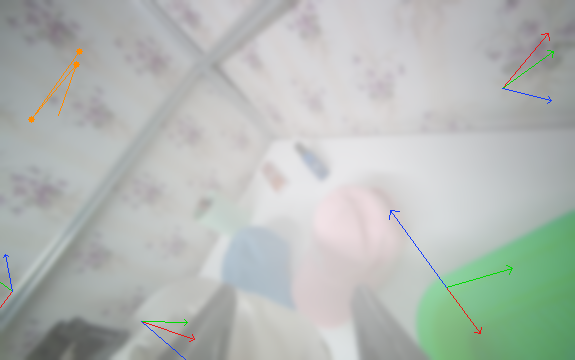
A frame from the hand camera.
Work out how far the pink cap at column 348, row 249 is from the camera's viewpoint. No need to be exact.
35 cm
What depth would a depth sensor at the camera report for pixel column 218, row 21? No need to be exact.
56 cm
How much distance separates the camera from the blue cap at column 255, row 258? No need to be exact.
47 cm
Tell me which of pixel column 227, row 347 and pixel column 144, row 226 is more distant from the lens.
Pixel column 144, row 226
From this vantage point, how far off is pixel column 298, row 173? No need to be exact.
68 cm
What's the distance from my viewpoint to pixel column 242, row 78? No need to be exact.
73 cm
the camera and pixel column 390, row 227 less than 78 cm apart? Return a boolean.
True
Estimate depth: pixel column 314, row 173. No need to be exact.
60 cm
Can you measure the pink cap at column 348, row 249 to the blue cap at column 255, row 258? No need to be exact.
23 cm
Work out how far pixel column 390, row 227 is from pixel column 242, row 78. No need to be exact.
66 cm
